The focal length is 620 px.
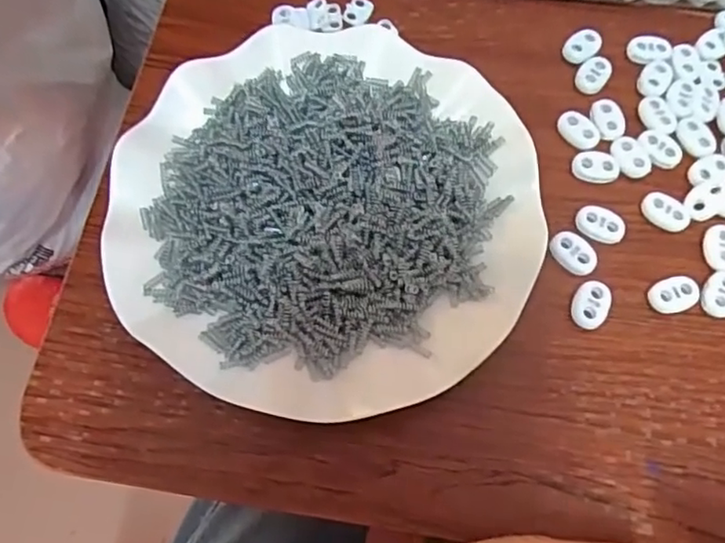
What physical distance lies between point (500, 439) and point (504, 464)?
0.034 ft

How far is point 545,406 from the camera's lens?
0.27 metres

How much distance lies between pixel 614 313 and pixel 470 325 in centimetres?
7.3

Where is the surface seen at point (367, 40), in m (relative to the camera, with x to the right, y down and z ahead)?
(0.003, -0.114, 0.308)

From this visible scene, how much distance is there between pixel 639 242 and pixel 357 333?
0.14 m

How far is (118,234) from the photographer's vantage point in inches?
10.36

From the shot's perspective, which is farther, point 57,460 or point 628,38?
point 628,38

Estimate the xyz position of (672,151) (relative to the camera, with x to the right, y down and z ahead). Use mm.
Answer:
(152, -59, 307)

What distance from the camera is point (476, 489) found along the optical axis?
0.25 meters

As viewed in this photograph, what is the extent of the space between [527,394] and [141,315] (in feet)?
0.54

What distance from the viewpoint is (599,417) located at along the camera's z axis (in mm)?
266

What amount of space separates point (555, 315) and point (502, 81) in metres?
0.13

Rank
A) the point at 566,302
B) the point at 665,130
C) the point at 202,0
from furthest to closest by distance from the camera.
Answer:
the point at 202,0 > the point at 665,130 > the point at 566,302

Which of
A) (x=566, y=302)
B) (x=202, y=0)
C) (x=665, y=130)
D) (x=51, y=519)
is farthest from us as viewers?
(x=51, y=519)

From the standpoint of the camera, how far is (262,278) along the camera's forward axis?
0.867ft

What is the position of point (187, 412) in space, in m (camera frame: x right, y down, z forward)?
(-0.074, 0.060, 0.265)

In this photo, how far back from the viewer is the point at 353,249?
0.890 feet

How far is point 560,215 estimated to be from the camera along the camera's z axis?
300 millimetres

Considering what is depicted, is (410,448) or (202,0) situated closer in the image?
(410,448)

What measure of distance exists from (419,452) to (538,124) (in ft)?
0.57

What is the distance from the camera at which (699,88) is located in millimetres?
322

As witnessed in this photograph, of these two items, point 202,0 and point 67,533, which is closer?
point 202,0

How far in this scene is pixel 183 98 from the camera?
29.4cm
